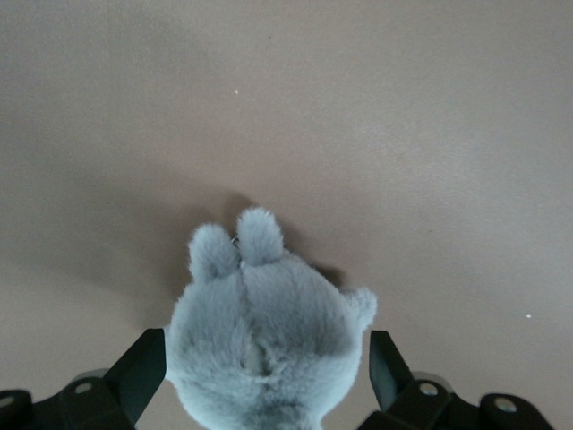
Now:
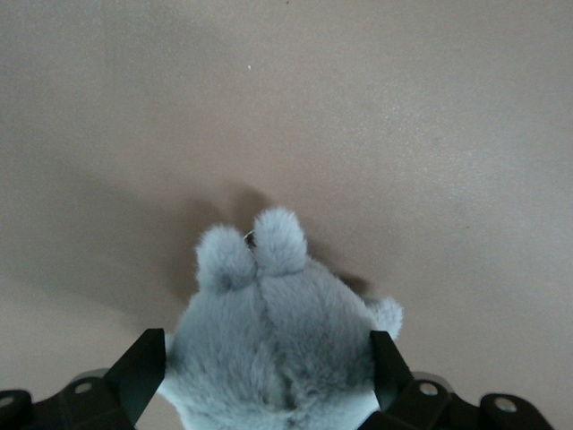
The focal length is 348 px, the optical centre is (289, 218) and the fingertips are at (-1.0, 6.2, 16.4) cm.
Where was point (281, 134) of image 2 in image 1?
[265, 150]
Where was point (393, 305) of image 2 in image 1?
[367, 294]
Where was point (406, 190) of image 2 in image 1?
[376, 198]
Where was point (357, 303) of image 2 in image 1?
[330, 289]
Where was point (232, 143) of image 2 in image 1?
[221, 157]
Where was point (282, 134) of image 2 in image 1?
[266, 150]
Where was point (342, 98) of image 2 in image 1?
[317, 118]
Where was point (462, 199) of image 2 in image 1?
[425, 206]
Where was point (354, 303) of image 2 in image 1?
[327, 288]
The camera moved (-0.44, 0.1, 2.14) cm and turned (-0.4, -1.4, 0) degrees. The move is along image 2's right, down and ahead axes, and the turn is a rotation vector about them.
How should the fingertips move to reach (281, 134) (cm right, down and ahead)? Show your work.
Same point in image 1: (265, 150)
Lens distortion: small, but the shift is too small to rely on once the turn is undone
Depth by eye ≈ 15.0 cm
Right of the camera = (x - centre x) × depth / focal length = (281 - 289) × 15.0 / 348 = -0.3 cm
Down from the camera = (y - centre y) × depth / focal length = (134 - 218) × 15.0 / 348 = -3.6 cm
From the fingertips = (right, down, depth) - fingertips = (-0.3, -3.6, 15.0) - (-1.0, 6.2, 16.4) = (0.7, -9.8, -1.4) cm
Between the fingers? no
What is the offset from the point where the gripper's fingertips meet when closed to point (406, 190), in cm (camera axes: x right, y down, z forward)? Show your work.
Same point in image 1: (376, 198)
Lens distortion: small
Corrected for the turn = (376, 198) rotated by (0.4, 1.4, 0) degrees = (385, 195)
Parallax in x = 385 - 406 = -21 px
Pixels from centre = 385 - 289 = 96 px
Depth = (focal length × move right - pixels from centre × move ahead) / parallax = (348 × (-0.44) - 96 × 2.14) / (-21) = (-153.12 - 205.44) / (-21) = -358.56 / (-21) = 17.1 cm
Right of the camera = (x - centre x) × depth / focal length = (406 - 289) × 17.1 / 348 = 5.7 cm
Down from the camera = (y - centre y) × depth / focal length = (190 - 218) × 17.1 / 348 = -1.4 cm
From the fingertips = (right, down, depth) - fingertips = (5.7, -1.4, 17.1) - (-1.0, 6.2, 16.4) = (6.7, -7.6, 0.7) cm
Between the fingers? no
